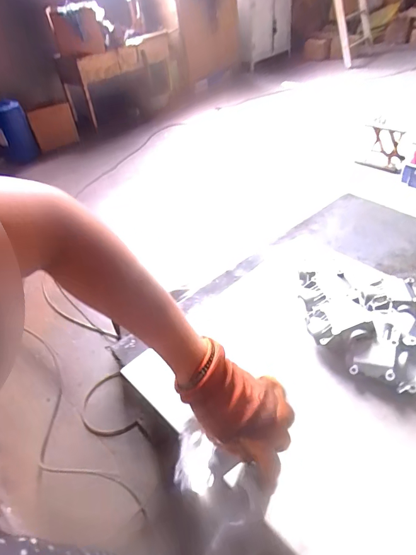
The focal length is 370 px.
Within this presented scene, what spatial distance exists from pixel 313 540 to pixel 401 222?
3.736 feet

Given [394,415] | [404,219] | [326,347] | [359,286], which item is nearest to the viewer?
[394,415]

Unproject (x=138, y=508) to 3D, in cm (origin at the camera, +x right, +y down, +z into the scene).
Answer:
(-20.6, 68.1, 110.8)

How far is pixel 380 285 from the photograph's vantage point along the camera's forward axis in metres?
1.12

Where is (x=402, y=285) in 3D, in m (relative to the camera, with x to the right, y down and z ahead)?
(0.580, 0.024, 1.118)

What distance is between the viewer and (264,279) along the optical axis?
1.21 metres

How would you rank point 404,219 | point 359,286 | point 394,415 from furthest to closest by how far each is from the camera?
point 404,219 → point 359,286 → point 394,415

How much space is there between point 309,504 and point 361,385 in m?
0.29

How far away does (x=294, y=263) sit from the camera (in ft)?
4.05

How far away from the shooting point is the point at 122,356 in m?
1.04

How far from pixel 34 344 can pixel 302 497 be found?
1229mm

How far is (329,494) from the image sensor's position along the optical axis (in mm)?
802

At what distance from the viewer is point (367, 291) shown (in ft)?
3.67

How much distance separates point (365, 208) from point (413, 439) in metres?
0.97

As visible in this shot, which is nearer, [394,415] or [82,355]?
[394,415]

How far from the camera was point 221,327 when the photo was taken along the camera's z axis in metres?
1.14

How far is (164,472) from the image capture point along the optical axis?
1.15m

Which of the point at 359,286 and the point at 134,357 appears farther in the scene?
the point at 359,286

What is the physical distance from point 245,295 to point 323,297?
0.25m

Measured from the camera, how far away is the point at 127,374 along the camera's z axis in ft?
3.25

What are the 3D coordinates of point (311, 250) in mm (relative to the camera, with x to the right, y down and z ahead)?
(346, -90, 1256)

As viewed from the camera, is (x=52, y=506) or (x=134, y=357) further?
(x=52, y=506)

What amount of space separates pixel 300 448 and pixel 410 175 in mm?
2255
